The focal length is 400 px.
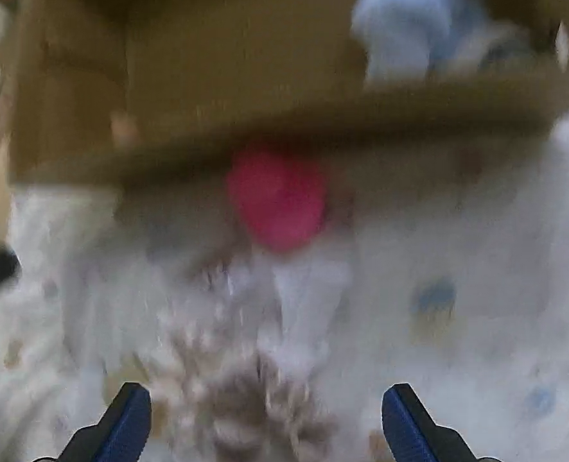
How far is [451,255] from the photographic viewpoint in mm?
158

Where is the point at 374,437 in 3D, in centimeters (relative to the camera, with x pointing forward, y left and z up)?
(14.1, -3.8, -8.2)

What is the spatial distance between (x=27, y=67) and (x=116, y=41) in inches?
3.66

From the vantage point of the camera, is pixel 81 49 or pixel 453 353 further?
pixel 81 49

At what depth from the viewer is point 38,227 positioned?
0.286m

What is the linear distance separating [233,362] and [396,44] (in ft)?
0.456

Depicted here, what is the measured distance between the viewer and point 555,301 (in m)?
0.128

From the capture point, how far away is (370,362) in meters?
0.158

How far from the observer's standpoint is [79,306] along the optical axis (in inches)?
9.53

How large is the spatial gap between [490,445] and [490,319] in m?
0.050

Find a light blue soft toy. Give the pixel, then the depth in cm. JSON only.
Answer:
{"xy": [414, 17], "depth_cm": 13.4}

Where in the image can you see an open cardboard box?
(67, 152)

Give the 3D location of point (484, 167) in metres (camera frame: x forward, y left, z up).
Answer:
(0.166, -0.093, 0.032)

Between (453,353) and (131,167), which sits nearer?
(453,353)

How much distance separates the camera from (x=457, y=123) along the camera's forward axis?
0.531 ft

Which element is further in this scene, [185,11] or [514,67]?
[185,11]

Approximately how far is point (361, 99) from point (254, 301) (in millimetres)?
114

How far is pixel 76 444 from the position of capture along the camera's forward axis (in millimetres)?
74

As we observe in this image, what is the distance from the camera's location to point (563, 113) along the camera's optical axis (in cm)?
13.9
